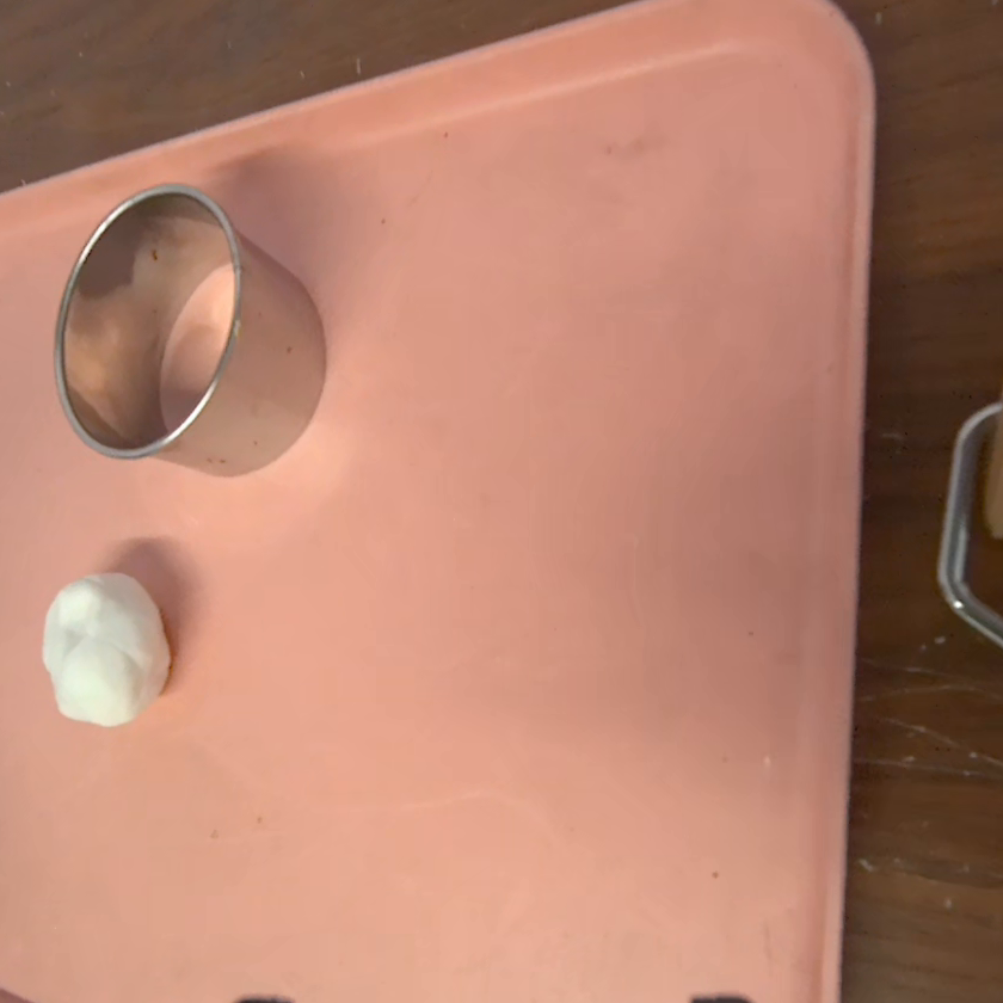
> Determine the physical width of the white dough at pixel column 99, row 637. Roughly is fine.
My estimate is 37 mm.
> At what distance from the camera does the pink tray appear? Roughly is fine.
I'd say 204 mm.
